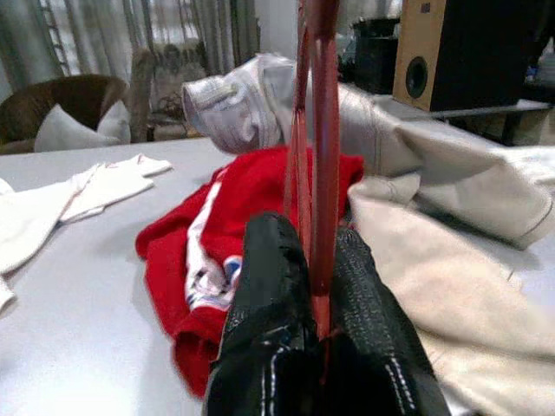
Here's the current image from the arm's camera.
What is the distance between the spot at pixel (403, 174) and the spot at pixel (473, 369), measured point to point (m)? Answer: I'd say 0.210 metres.
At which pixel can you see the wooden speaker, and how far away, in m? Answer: (433, 57), 0.880 metres
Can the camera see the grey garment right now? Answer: Yes
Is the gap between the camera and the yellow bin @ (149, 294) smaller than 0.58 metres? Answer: I can't spot any yellow bin.
